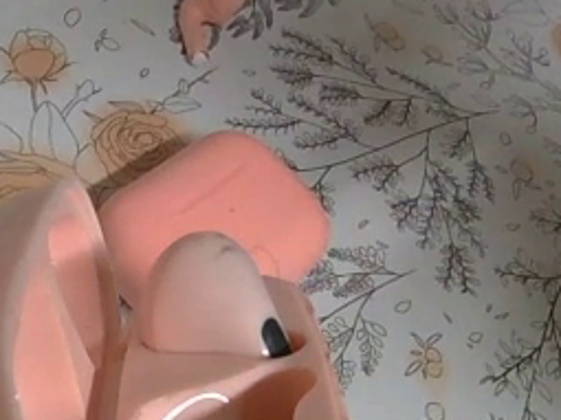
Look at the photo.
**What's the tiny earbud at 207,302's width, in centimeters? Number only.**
1.2

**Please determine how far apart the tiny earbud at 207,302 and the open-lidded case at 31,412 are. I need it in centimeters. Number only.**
2.6

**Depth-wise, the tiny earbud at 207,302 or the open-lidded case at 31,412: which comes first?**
open-lidded case

